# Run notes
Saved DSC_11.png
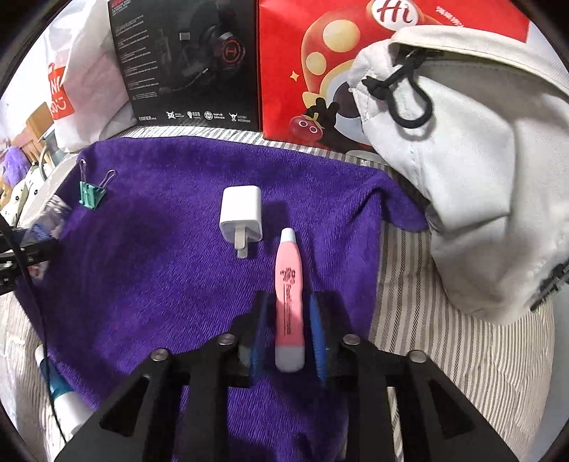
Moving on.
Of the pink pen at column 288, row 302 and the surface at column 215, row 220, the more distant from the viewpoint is the surface at column 215, row 220.
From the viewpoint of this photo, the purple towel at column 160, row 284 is 130mm away.
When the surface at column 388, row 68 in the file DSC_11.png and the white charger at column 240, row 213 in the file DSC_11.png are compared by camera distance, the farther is the white charger at column 240, row 213 in the file DSC_11.png.
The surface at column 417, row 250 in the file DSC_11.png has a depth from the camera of 156mm.
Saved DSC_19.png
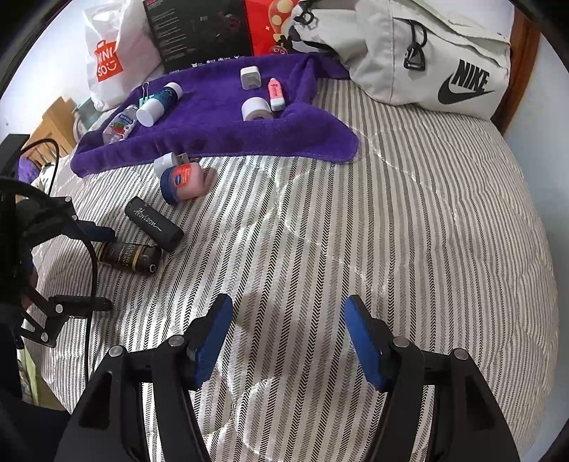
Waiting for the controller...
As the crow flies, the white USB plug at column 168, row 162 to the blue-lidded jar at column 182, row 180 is 34mm.
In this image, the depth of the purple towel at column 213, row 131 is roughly 159mm.
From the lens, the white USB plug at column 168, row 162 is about 168mm away.
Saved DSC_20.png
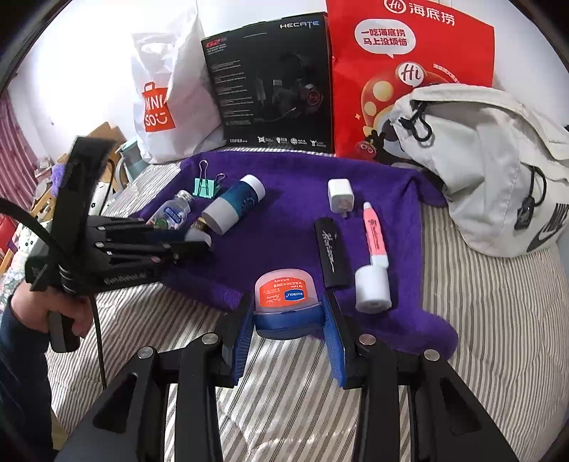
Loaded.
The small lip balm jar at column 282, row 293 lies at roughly 108mm from the camera.
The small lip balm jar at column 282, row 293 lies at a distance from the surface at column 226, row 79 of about 360mm.
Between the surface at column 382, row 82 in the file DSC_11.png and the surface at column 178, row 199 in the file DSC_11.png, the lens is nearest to the surface at column 382, row 82 in the file DSC_11.png.
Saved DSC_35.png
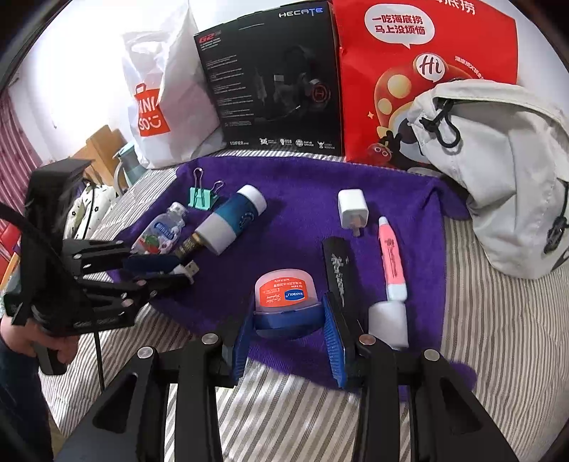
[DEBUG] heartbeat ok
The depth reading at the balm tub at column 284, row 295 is 108mm.
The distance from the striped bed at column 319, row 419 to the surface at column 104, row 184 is 1336mm.
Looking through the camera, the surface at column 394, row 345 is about 116mm away.
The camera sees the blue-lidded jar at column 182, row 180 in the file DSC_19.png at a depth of 159mm.
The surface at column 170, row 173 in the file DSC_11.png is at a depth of 175mm.
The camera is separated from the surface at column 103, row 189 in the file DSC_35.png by 827mm.
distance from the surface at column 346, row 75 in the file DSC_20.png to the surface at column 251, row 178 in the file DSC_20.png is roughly 187mm
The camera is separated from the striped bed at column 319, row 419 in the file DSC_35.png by 115mm.
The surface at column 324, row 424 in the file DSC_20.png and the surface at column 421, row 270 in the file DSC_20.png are 143mm apart.
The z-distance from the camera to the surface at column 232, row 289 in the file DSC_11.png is 131mm.
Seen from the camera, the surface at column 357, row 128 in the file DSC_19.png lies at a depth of 198mm.
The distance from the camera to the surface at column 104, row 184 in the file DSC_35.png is 849mm.
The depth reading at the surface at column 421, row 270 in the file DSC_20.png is 154mm.
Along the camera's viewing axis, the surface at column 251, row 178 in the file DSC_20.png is 251mm out.
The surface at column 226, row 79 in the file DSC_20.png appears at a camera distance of 283mm.
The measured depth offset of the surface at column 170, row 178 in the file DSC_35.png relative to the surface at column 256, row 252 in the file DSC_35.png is 150mm.
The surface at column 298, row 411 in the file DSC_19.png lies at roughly 99mm from the camera.
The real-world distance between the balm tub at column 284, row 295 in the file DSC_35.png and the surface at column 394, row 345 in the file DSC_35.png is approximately 80mm.
